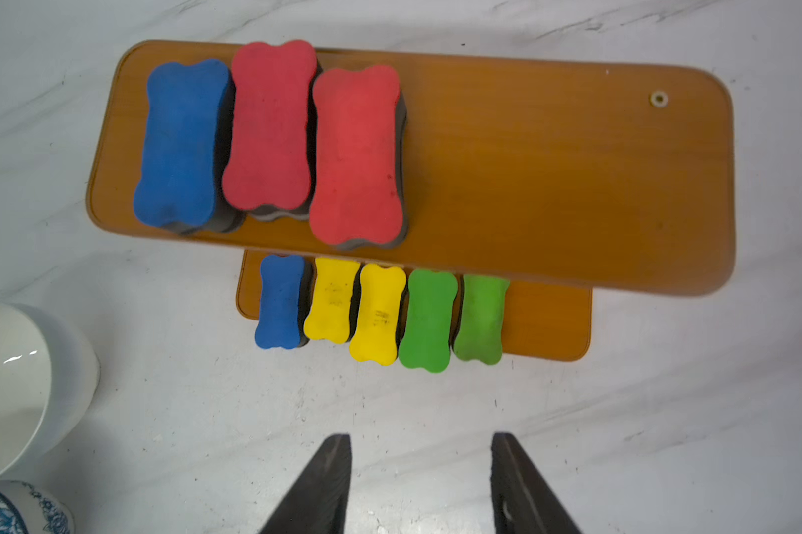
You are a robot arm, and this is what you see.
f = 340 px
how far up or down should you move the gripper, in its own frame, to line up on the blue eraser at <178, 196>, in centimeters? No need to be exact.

Move 5 cm up.

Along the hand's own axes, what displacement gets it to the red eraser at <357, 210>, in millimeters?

Go 26 mm to the left, 45 mm up and 65 mm forward.

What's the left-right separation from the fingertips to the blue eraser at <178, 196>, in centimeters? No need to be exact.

That's 10 cm to the left.

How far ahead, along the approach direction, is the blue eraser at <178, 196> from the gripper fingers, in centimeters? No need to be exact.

Roughly 7 cm.

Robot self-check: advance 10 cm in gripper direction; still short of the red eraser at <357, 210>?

no

